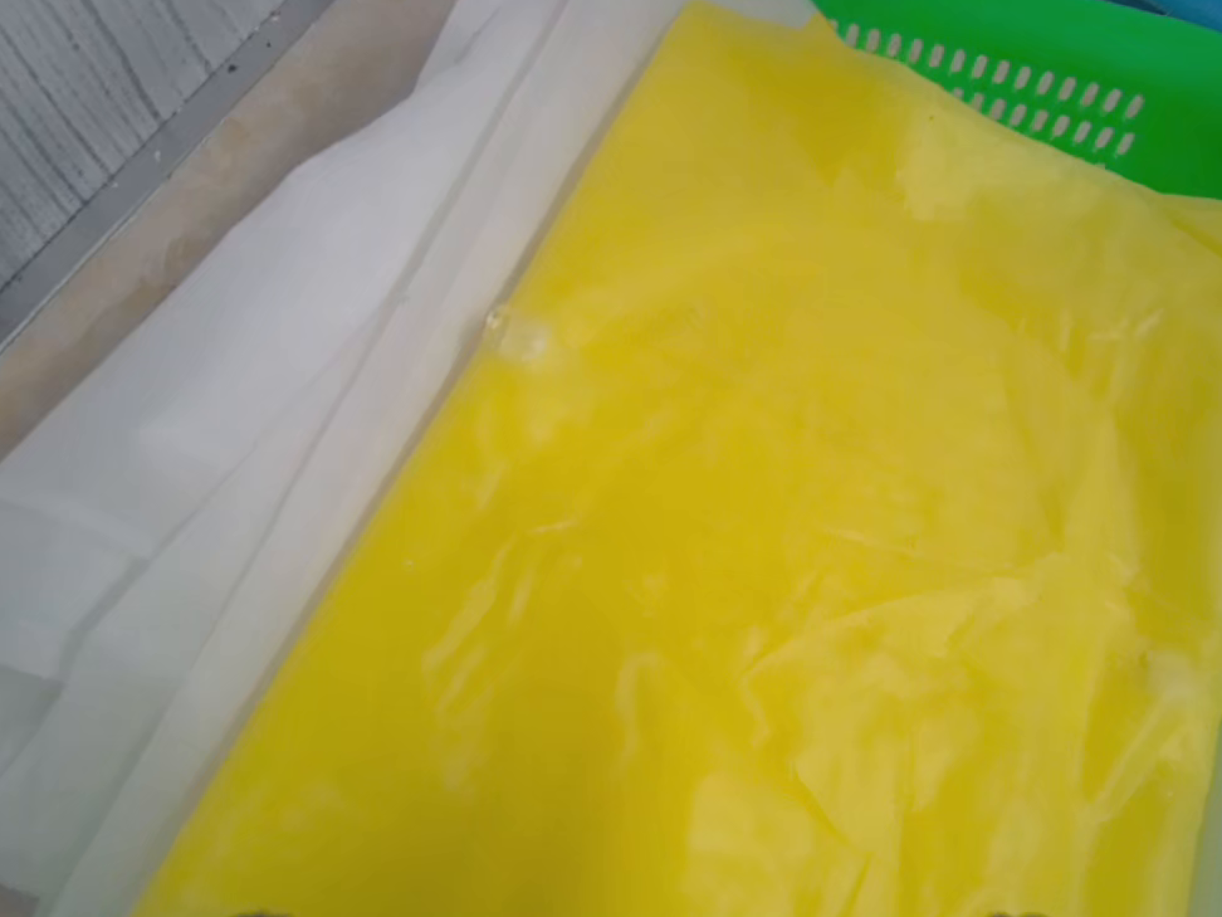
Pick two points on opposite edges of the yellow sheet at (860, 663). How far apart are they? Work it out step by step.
True size ≈ 18.3 cm
Edge pixels: (432, 422), (1192, 851)
Size in pixels = √((1192 - 432)² + (851 - 422)²) = 873 px
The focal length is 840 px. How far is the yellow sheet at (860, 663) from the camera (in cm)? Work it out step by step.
Depth = focal length × true size / size in pixels = 840 × 18.3 / 873 = 17.6 cm
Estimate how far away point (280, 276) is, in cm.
18.4
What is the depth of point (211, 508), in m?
0.167
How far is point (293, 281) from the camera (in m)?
0.185
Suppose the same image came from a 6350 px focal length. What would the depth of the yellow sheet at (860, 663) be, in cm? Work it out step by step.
Depth = focal length × true size / size in pixels = 6350 × 18.3 / 873 = 133.1 cm
